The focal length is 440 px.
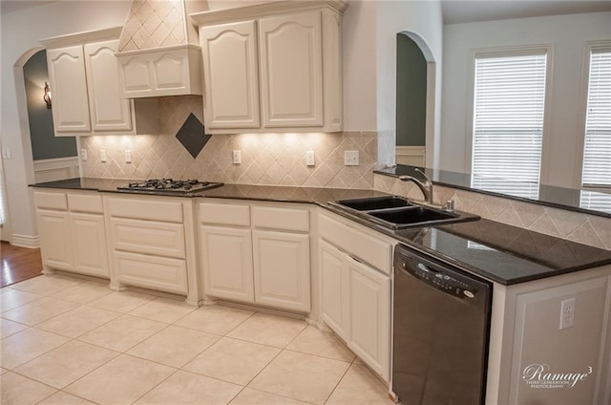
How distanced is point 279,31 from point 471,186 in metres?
1.79

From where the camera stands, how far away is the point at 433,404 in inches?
76.0

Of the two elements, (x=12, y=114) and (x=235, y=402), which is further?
(x=12, y=114)

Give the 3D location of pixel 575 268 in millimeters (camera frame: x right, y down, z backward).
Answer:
(998, 246, -1631)

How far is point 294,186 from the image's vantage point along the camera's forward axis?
371cm

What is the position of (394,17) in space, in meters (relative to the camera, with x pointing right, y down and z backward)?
(0.70, -1.45, -3.47)

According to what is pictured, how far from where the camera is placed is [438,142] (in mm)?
5398

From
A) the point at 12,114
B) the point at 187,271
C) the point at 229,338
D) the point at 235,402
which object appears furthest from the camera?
the point at 12,114

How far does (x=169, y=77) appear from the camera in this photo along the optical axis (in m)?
3.60

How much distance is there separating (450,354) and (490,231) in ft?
2.22

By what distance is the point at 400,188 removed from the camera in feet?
10.2

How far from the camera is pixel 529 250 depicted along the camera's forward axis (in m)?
1.84

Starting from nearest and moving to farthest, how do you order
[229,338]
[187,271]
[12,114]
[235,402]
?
[235,402]
[229,338]
[187,271]
[12,114]

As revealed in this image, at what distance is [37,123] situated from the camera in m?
5.85

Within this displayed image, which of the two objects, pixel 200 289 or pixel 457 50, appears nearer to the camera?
pixel 200 289

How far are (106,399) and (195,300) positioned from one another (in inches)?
50.1

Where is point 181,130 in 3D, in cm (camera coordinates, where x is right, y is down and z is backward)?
(-116, -68, -415)

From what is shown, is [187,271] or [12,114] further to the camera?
[12,114]

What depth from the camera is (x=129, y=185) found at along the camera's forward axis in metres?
3.95

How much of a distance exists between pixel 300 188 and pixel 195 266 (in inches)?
41.9

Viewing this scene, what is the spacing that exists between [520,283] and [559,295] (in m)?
0.23

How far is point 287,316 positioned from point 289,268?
17.2 inches

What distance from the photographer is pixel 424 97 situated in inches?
222
